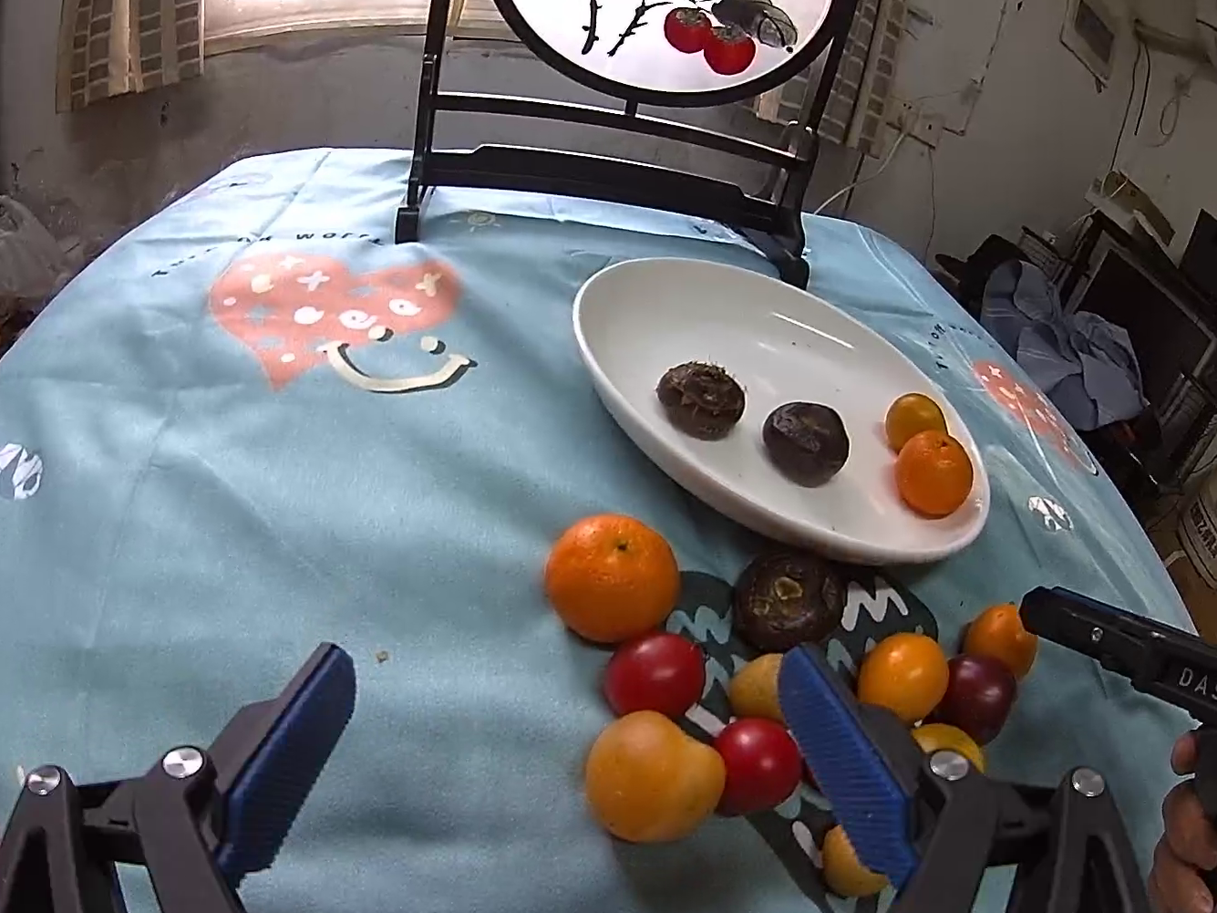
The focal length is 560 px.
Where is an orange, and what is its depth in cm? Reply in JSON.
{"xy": [612, 576], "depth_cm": 17.4}
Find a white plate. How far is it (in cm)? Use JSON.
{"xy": [647, 317], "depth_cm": 32.5}
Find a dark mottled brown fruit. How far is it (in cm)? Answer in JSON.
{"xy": [789, 597], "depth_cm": 19.2}
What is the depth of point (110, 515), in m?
0.174
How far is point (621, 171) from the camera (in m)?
0.436
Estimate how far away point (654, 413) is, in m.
0.268
